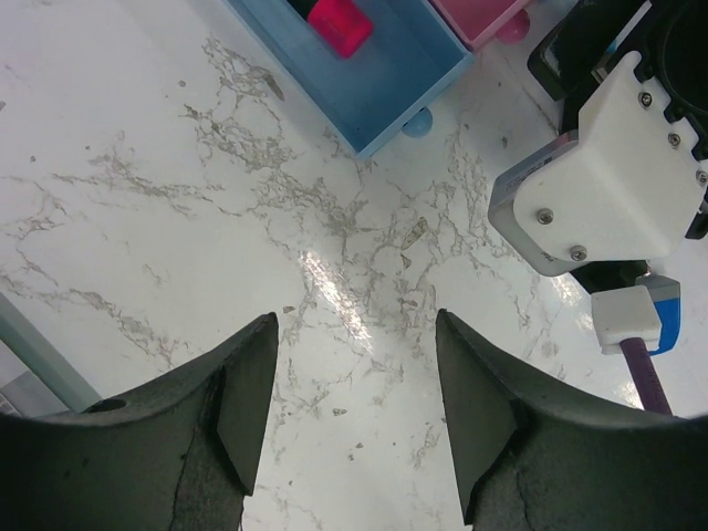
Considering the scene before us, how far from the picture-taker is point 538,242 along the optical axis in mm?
156

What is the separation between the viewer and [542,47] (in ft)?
0.541

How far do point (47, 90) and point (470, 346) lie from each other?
0.328 meters

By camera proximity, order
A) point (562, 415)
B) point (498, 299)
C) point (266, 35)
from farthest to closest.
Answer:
1. point (498, 299)
2. point (266, 35)
3. point (562, 415)

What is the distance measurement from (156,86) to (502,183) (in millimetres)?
240

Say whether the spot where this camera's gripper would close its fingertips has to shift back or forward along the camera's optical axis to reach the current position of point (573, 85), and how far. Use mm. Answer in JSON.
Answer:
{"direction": "forward", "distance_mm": 19}

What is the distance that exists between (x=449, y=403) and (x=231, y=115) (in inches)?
9.58

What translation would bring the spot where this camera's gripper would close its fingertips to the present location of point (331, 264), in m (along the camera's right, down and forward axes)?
(-0.019, -0.020, 0.161)

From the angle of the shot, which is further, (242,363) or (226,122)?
(226,122)

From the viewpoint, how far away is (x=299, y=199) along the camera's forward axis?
30.1cm

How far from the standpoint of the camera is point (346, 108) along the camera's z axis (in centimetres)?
28.4

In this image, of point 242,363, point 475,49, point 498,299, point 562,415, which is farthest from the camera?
point 498,299

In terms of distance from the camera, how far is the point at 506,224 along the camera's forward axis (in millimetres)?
161

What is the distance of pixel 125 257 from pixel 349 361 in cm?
17.9

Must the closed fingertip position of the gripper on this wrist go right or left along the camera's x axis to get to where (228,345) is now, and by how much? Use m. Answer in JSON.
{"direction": "left", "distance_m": 0.032}

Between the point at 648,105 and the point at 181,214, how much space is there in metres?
0.274

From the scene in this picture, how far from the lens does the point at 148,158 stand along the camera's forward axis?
0.296 meters

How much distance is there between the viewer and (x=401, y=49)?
0.275m

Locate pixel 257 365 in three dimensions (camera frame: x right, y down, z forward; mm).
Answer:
(-28, 27, 118)

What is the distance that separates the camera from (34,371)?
327mm

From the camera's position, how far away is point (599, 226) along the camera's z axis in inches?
5.63

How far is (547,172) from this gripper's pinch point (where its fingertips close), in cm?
7.9

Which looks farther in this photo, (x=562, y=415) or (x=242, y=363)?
(x=242, y=363)

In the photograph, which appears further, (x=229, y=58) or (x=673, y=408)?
(x=673, y=408)

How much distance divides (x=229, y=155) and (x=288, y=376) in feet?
0.546

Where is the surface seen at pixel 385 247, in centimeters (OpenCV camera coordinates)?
(1.8, -1.4, 30.7)

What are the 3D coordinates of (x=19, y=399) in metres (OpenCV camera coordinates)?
(-0.229, 0.089, 0.289)
